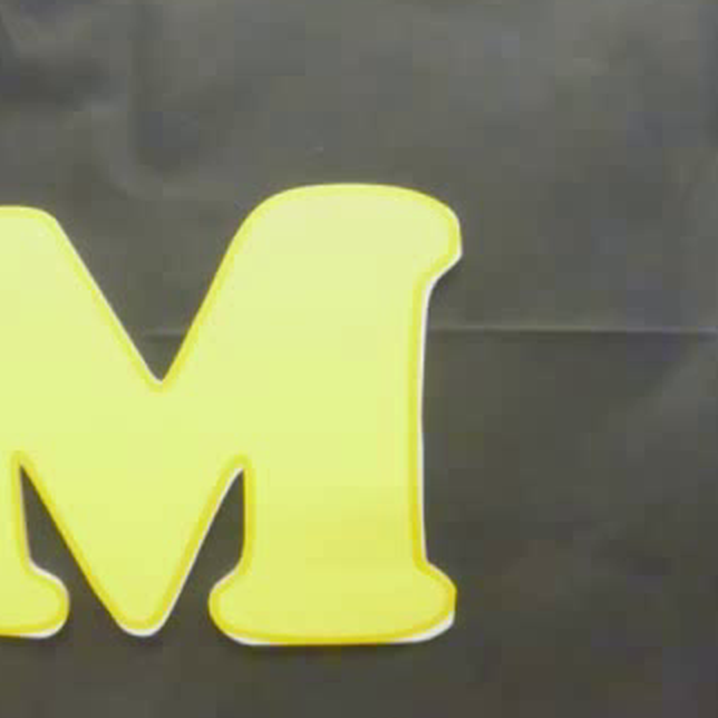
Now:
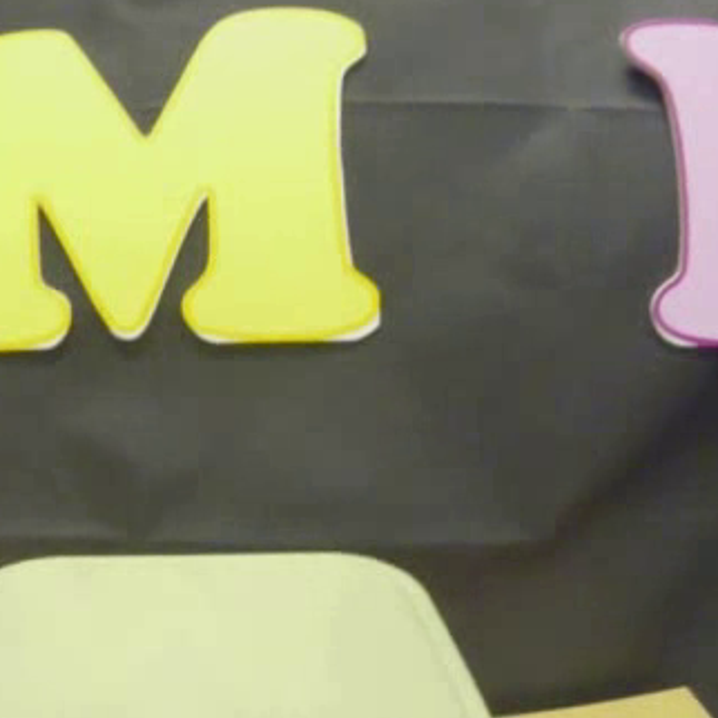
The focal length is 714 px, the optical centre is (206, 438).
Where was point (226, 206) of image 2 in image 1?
[266, 482]
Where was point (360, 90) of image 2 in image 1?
[451, 313]
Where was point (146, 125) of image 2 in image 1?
[159, 363]
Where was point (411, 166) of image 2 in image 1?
[514, 422]
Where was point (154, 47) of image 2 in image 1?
[169, 238]
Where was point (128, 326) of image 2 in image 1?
[140, 621]
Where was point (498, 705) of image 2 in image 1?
out of view
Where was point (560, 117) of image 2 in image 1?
[705, 348]
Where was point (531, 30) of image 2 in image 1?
[678, 217]
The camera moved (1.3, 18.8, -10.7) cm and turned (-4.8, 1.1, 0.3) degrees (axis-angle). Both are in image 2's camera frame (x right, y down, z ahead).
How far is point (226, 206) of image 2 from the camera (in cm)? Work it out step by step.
Match in image 1: (266, 482)
Lens distortion: too large to triangulate
Depth ≈ 50.9 cm
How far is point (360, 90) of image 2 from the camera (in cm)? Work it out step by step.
Match in image 1: (451, 313)
Lens distortion: too large to triangulate
Depth ≈ 47.3 cm
